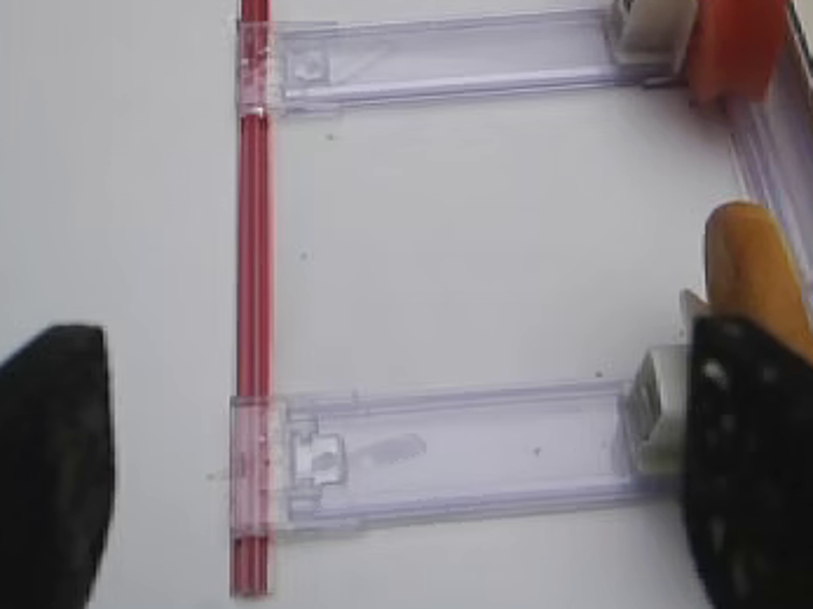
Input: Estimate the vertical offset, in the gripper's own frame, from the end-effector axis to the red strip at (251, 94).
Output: 0.047 m down
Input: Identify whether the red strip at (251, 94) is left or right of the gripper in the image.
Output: left
